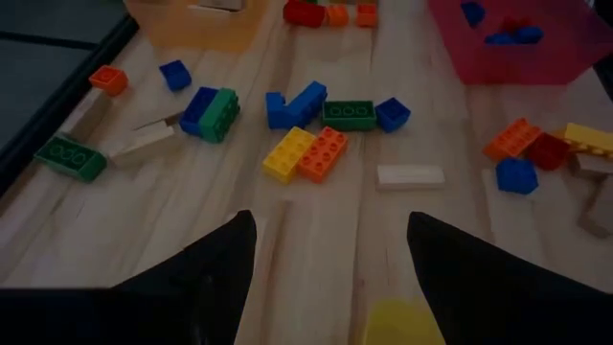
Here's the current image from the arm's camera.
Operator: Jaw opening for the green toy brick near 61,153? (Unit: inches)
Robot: 1.5 inches.
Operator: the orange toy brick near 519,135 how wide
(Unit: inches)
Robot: 1.2 inches.
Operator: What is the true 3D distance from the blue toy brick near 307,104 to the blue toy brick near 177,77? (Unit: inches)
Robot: 7.4 inches.
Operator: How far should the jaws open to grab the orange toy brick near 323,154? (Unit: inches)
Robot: 1.4 inches.
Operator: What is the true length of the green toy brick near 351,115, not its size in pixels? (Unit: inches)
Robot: 2.5 inches.
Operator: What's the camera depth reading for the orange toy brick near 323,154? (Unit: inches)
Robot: 13.5 inches.
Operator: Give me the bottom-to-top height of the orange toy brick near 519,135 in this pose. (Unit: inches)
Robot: 0.9 inches.
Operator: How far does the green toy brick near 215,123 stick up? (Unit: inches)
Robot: 1.3 inches.
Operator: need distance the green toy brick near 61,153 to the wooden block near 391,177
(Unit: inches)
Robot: 14.4 inches.
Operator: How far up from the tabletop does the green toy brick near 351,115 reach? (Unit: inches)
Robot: 0.9 inches.
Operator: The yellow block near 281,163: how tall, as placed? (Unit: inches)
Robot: 0.9 inches.
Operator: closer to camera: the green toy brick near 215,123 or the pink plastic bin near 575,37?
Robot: The green toy brick.
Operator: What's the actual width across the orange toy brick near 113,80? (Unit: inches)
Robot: 1.5 inches.
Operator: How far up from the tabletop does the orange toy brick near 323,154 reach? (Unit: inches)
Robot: 0.9 inches.
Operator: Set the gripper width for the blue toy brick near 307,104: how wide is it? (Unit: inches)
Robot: 1.3 inches.
